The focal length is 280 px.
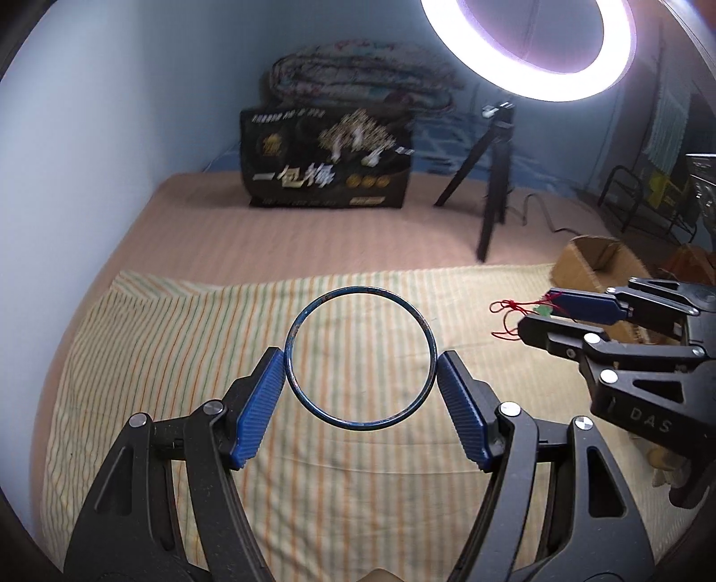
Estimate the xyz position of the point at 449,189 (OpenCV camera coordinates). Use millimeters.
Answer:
(138, -142, 388)

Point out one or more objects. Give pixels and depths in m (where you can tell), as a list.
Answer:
- black printed bag (327,166): 0.346 m
- striped cloth (179,340): 0.217 m
- thin blue bangle (360,289)
- lit ring light (528,49)
- tripod (492,188): 0.298 m

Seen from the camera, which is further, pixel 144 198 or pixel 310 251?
pixel 144 198

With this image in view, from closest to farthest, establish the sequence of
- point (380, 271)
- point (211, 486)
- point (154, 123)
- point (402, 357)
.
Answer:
point (211, 486) < point (402, 357) < point (380, 271) < point (154, 123)

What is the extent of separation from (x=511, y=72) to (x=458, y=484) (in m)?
0.390

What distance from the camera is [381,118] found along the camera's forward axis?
309 millimetres

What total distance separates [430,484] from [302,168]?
0.375 m

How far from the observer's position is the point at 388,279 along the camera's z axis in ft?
0.947

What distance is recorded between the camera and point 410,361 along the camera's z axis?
0.737ft

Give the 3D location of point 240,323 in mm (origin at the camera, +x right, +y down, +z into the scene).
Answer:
(-110, 37, 239)

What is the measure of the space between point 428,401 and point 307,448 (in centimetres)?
9.9

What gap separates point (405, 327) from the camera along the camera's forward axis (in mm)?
248

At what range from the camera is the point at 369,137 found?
1.065ft

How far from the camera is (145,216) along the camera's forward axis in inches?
14.07

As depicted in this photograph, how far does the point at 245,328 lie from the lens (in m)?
0.236

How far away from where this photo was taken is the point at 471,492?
0.479 feet

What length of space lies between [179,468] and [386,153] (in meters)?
0.407

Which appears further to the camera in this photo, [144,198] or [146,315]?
[144,198]
